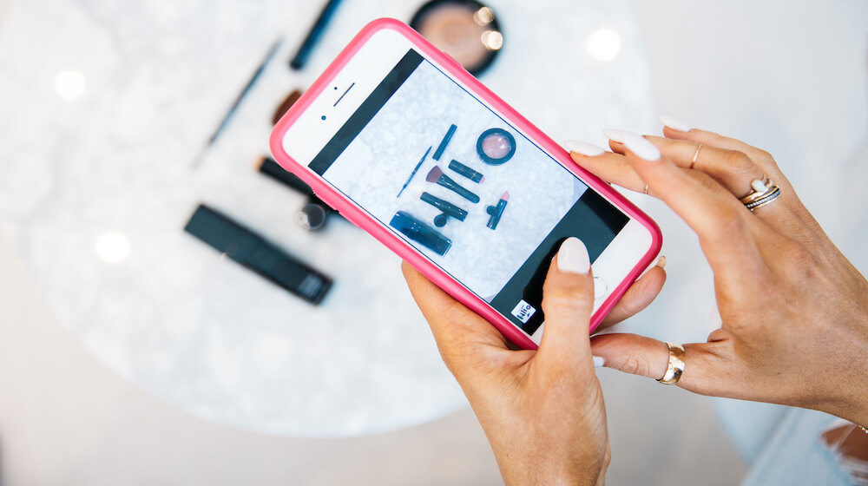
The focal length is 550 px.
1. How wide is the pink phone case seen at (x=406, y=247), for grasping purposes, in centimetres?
7 centimetres.
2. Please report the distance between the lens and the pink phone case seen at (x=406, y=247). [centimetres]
20 centimetres.
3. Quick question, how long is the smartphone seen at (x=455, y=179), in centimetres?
14 centimetres.
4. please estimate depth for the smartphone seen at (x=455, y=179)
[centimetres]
21 centimetres.
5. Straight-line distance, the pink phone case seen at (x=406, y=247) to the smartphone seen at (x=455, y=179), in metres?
0.03 metres.
